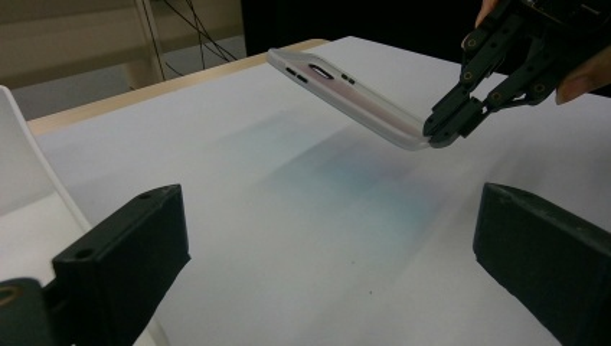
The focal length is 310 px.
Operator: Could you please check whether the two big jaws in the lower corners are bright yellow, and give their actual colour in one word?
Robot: Black.
Operator: Who is nearer to the camera, the spot at pixel <149, 97> or the long white bin at <15, 157>?
Robot: The long white bin at <15, 157>, it seems.
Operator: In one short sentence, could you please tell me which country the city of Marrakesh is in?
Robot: Marrakesh is in Morocco.
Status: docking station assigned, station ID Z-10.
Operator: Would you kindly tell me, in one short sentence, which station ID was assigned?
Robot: The assigned station ID is Z-10.
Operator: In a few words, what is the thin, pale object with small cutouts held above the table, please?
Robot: A phone case.
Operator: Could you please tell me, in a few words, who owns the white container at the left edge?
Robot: Sorry, I can't tell.
